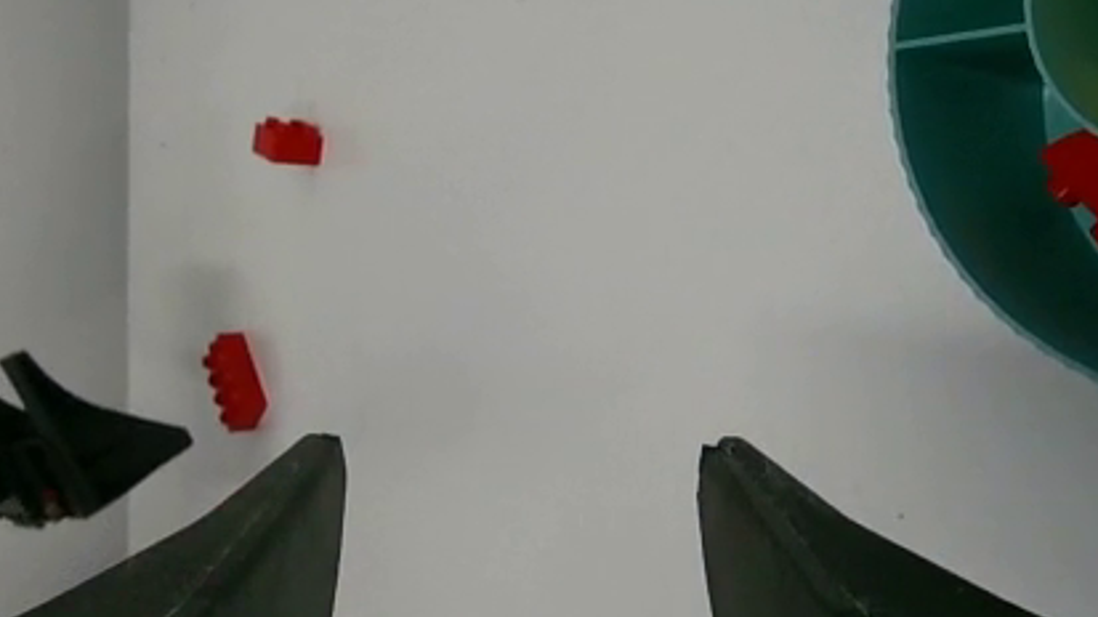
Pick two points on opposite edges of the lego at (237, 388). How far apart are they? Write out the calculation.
True size ≈ 7.0 cm
Edge pixels: (220, 337), (251, 430)
Size in pixels = sqrt((251 - 220)^2 + (430 - 337)^2) = 98 px
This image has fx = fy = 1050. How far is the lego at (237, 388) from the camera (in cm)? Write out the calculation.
Distance = focal length * true size / size in pixels = 1050 * 7.0 / 98 = 75.0 cm
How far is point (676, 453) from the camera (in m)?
0.415
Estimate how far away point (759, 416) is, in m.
0.383
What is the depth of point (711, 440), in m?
0.401
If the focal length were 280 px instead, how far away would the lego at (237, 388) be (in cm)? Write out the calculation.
Distance = focal length * true size / size in pixels = 280 * 7.0 / 98 = 20.0 cm
